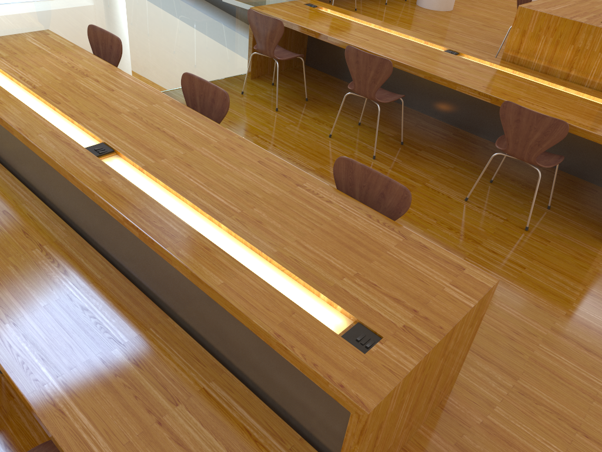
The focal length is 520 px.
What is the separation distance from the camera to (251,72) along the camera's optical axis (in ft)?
15.2

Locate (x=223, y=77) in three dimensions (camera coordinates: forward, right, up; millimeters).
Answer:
(4605, -688, 1306)

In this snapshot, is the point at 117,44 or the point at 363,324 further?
the point at 117,44

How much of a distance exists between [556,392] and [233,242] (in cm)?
149

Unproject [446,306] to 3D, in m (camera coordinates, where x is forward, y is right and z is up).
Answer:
(1.65, 0.46, -0.26)

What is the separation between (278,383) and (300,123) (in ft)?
9.04

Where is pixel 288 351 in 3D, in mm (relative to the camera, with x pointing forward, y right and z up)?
(1451, -35, -349)

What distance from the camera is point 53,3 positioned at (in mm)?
3369

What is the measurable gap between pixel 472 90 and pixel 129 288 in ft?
7.98

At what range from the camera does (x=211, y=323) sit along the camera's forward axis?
174 centimetres

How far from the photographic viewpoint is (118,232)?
1.98m

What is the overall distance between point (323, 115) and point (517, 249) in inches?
75.5

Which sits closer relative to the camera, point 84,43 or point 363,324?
point 363,324

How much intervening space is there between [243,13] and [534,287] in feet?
10.5

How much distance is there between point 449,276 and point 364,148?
2169 millimetres

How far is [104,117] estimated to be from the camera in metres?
2.47

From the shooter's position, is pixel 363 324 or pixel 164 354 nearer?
pixel 363 324

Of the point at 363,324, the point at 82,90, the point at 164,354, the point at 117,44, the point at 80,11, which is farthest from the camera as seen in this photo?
the point at 80,11

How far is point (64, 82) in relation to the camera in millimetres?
2740

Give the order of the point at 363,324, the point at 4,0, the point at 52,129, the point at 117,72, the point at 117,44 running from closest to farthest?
the point at 363,324 → the point at 52,129 → the point at 117,72 → the point at 117,44 → the point at 4,0

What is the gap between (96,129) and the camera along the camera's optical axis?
2358 mm

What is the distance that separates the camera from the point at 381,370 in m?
1.42

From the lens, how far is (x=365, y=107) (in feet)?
14.5
